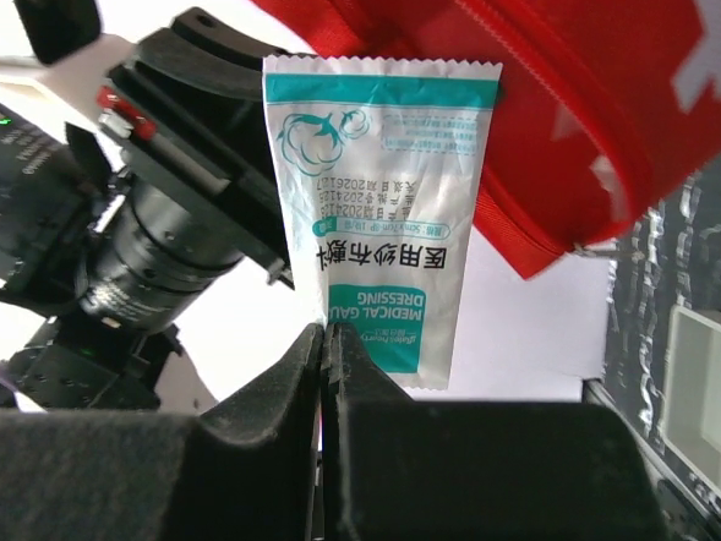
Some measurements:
I'm trying to figure out if the point at column 691, row 209 or the point at column 265, row 280 is closer to the camera. Which?
Should be the point at column 691, row 209.
Between the point at column 58, row 208 and the point at column 506, row 537, what's the distance?
Looks like 22.9 cm.
Quick one: the point at column 421, row 70 or the point at column 147, row 160, which is farther out from the camera?
I'd go with the point at column 147, row 160.
Report the point-to-point distance between the point at column 440, row 289 and the point at column 421, row 70.
I'd say 6.3 cm.
How far from the camera would you say the point at column 506, row 537 is?
Estimated at 2.9 cm.
How far does the camera sit from the point at column 58, row 208?
Roughly 20.5 cm from the viewpoint.
What distance is the point at column 440, row 289 from the camera at?
Around 14.9 cm.
